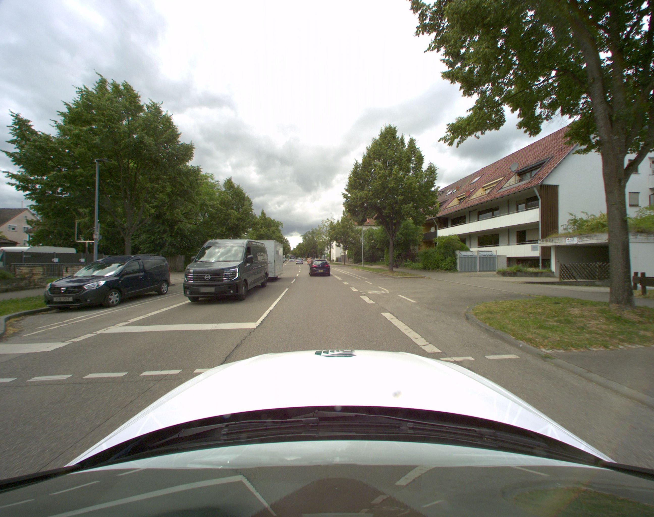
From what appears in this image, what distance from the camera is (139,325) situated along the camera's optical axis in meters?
6.02

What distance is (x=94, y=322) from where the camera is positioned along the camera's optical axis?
6403mm

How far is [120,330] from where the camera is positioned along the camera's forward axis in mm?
5613

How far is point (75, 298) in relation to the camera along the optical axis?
7635 mm

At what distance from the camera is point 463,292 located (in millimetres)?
10035

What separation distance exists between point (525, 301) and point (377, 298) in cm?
445

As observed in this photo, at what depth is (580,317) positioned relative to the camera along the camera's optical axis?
5209mm

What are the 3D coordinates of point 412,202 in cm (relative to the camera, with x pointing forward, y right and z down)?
(1962, 649, -435)

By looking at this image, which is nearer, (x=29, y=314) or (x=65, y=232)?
(x=29, y=314)

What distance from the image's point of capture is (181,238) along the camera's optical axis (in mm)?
28283

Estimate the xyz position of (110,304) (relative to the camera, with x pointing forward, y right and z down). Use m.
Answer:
(8.24, -7.43, 1.56)

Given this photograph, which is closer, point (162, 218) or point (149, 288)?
point (149, 288)

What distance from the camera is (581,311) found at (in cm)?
555

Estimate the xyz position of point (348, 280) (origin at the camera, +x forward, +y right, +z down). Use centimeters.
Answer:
(1690, 118, 157)

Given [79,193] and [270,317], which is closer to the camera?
[270,317]

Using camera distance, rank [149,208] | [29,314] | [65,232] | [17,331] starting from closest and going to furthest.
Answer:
1. [17,331]
2. [29,314]
3. [149,208]
4. [65,232]

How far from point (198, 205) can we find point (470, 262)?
64.4ft

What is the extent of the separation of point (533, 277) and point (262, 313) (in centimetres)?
1838

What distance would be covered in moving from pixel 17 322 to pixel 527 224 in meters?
29.7

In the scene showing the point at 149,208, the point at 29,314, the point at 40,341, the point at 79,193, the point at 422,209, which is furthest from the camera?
the point at 422,209

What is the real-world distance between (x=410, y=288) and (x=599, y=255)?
654 inches

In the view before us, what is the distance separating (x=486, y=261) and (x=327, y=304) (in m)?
16.6

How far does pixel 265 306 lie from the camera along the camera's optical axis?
807cm
